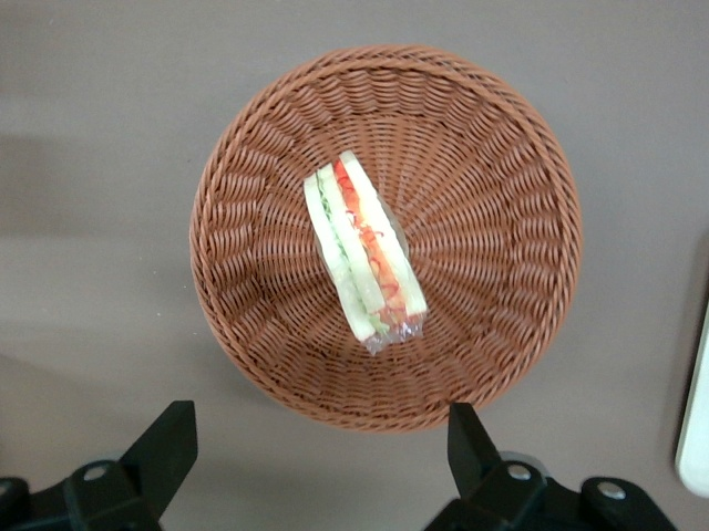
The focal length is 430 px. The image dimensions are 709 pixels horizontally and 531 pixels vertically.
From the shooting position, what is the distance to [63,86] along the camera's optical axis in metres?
0.352

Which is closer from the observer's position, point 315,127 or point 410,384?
point 315,127

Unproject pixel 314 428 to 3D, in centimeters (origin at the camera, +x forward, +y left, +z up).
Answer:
(40.4, 4.1, -14.9)

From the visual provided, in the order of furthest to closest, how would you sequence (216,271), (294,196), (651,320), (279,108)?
(651,320), (294,196), (216,271), (279,108)

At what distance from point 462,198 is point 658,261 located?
0.190m

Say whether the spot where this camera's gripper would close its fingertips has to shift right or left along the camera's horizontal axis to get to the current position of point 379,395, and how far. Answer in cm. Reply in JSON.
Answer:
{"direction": "right", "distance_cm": 3.1}

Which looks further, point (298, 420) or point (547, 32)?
point (298, 420)

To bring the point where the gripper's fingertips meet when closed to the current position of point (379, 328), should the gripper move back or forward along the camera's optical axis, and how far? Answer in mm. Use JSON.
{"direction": "forward", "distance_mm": 88}

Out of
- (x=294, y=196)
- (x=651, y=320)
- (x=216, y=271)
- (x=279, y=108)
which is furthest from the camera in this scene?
(x=651, y=320)

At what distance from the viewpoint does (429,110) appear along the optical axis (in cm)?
33.6

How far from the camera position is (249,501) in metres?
0.418

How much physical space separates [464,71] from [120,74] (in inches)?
10.85

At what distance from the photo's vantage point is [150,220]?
1.218 ft

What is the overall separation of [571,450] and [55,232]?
0.511 metres

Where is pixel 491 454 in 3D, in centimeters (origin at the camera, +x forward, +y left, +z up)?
(11.4, -3.6, -4.9)

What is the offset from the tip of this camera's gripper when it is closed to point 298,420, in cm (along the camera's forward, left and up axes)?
(24.0, 4.3, -8.8)

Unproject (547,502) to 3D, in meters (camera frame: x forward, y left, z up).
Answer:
(0.098, -0.044, -0.053)

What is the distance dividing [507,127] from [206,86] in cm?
24.2

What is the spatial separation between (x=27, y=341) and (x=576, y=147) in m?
0.516

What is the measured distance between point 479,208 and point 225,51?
243 mm

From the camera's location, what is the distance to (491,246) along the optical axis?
0.357 metres

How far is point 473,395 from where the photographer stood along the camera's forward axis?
1.105 feet

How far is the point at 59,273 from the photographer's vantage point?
0.379 metres

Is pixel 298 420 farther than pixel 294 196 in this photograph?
Yes

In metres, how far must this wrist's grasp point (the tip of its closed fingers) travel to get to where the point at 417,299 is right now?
0.109

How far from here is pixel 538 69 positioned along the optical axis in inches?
13.74

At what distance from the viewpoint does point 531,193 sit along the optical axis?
0.330m
